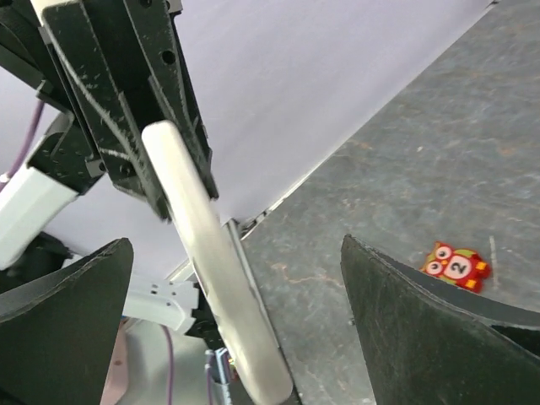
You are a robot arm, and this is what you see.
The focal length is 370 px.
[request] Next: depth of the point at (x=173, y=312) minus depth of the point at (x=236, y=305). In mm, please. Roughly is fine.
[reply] ~359 mm
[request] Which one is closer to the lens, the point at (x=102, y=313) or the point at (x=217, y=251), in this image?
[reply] the point at (x=102, y=313)
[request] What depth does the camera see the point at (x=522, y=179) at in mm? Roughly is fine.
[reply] ~496 mm
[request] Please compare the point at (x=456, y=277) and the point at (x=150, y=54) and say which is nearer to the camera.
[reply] the point at (x=150, y=54)
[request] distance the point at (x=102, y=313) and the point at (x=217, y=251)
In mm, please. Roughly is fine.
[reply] ~53 mm
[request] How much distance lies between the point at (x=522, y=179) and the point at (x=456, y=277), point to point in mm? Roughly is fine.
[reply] ~160 mm
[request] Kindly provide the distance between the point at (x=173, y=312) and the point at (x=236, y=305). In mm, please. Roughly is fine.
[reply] ~397 mm
